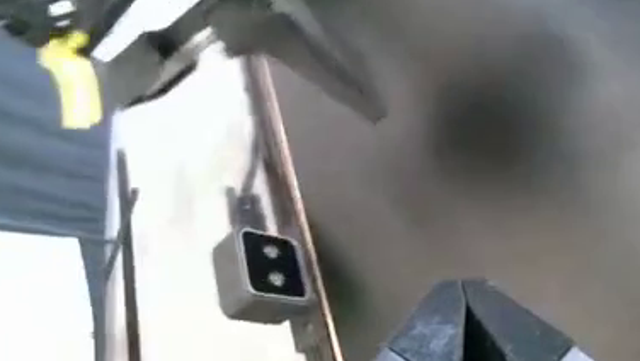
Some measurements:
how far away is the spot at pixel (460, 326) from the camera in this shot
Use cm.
roughly 7.8 centimeters
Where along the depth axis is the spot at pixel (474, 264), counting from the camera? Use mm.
roughly 268 millimeters
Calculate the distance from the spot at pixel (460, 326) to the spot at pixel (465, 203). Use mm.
roughly 212 millimeters
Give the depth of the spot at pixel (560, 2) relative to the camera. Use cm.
roughly 27.8 centimeters
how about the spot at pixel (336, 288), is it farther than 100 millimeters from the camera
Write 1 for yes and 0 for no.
1
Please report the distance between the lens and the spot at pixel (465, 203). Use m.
roughly 0.282 meters
